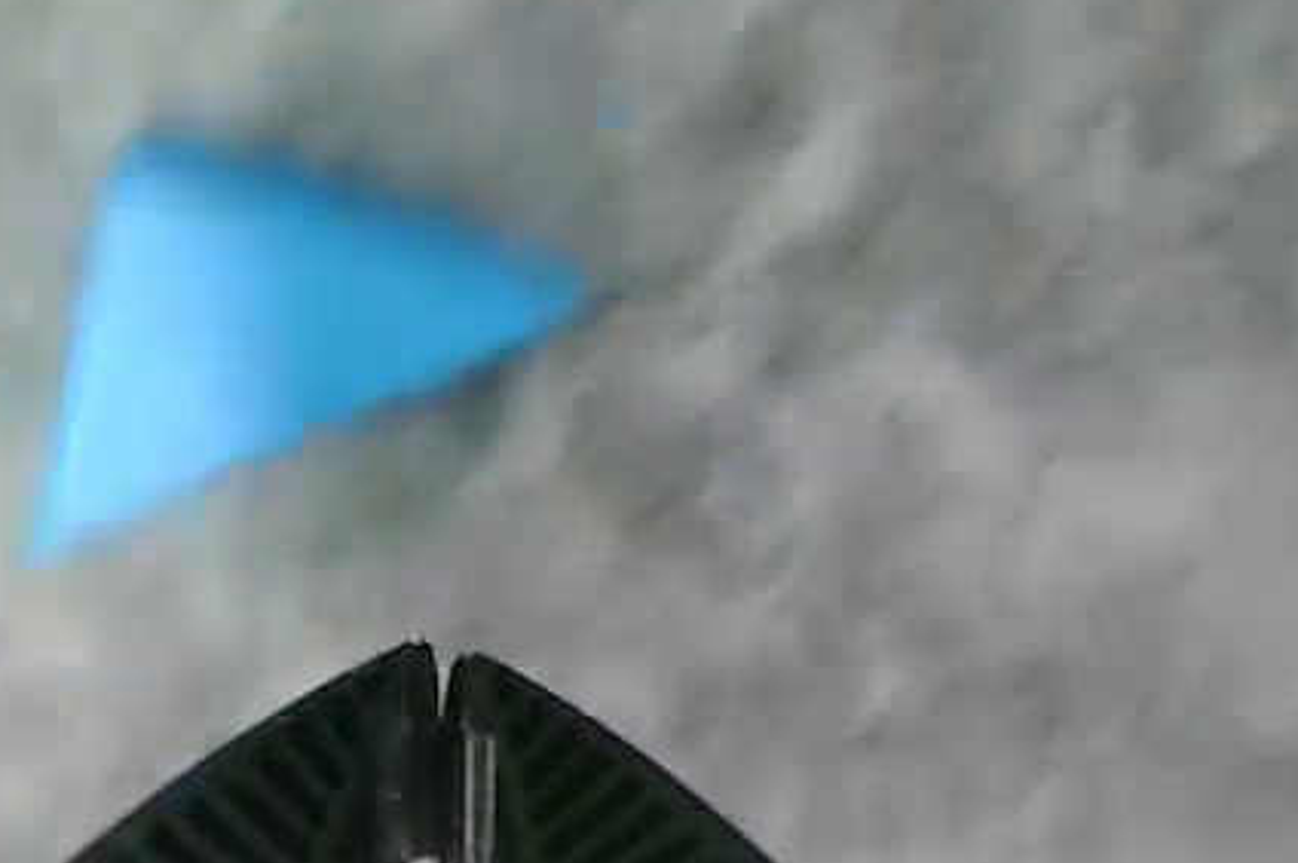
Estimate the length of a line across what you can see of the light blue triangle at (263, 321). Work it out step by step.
True size ≈ 2.5 cm
Edge pixels: (183, 139), (310, 428)
Size in the image = √((310 − 183)² + (428 − 139)²) = 316 px
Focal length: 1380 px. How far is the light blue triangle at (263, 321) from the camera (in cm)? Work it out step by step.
Depth = focal length × true size ÷ size in the image = 1380 × 2.5 ÷ 316 = 10.9 cm
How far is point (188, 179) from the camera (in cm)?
10.6
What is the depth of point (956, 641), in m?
0.125
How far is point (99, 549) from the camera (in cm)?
12.3
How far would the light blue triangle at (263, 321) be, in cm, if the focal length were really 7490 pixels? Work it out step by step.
Depth = focal length × true size ÷ size in the image = 7490 × 2.5 ÷ 316 = 59.3 cm
